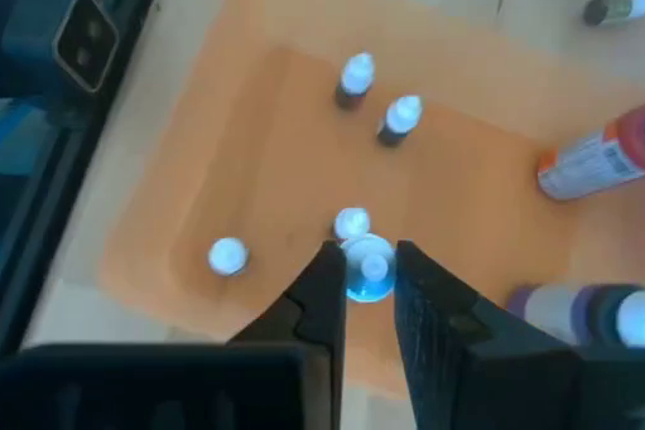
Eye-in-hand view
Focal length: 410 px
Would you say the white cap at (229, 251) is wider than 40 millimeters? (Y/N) N
